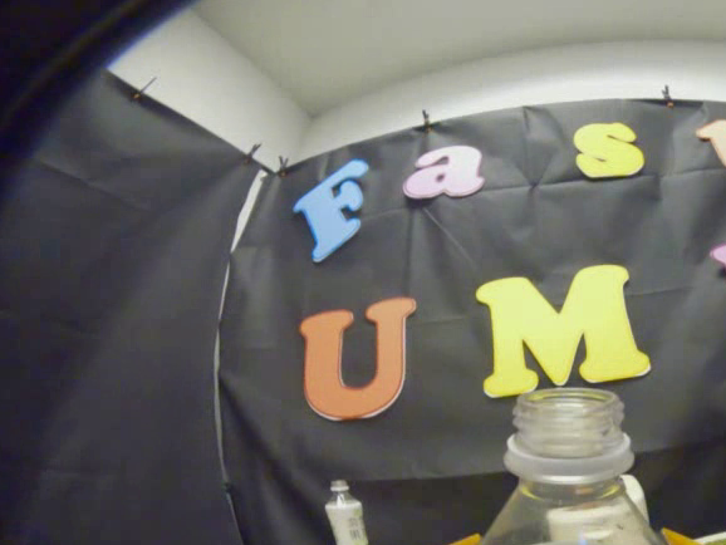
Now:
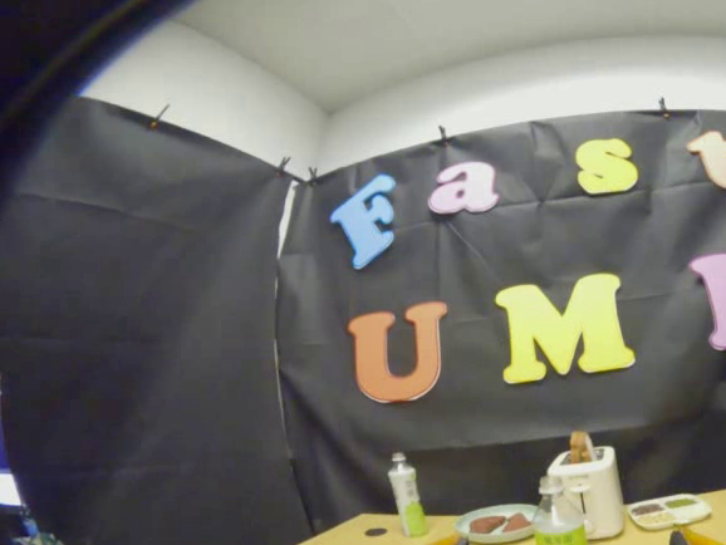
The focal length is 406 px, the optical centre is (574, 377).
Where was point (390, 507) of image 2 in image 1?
out of view
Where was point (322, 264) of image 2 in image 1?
[279, 257]
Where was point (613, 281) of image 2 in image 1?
[620, 273]
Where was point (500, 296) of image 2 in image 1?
[482, 291]
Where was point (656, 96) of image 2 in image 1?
[659, 85]
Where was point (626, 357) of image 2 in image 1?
[639, 363]
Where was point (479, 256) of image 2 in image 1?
[458, 246]
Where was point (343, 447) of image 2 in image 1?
[286, 473]
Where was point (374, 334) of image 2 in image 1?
[329, 336]
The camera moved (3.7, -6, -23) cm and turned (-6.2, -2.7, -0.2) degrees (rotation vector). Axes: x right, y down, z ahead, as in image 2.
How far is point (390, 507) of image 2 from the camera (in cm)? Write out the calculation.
Match in image 1: out of view, so can't triangulate
Depth ≈ 99.9 cm
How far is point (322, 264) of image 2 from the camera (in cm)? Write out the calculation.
Match in image 1: (279, 257)
Lens distortion: too large to triangulate
Depth ≈ 106.5 cm
